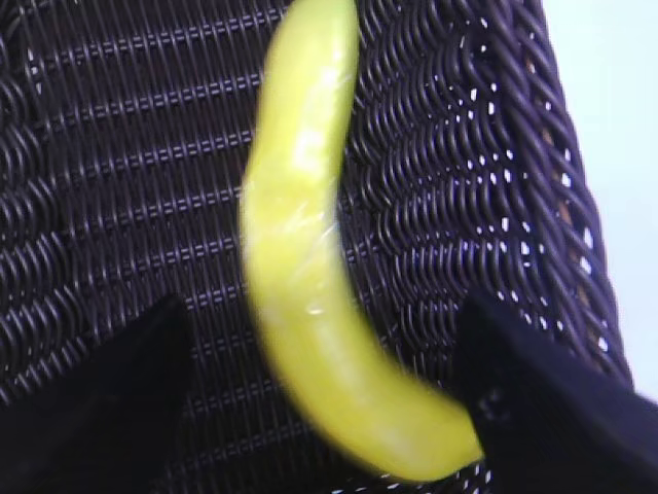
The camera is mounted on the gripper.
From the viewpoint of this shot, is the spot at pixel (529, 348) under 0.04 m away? No.
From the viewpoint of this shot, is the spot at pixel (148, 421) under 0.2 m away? Yes.
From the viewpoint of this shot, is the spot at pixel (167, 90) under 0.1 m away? No.
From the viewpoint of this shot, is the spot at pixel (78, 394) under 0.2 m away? Yes.
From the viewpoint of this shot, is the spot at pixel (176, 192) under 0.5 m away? Yes.
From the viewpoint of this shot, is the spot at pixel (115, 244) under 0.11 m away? No.
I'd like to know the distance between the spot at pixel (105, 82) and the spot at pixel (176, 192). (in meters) 0.059 m.
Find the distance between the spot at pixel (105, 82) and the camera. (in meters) 0.226 m.
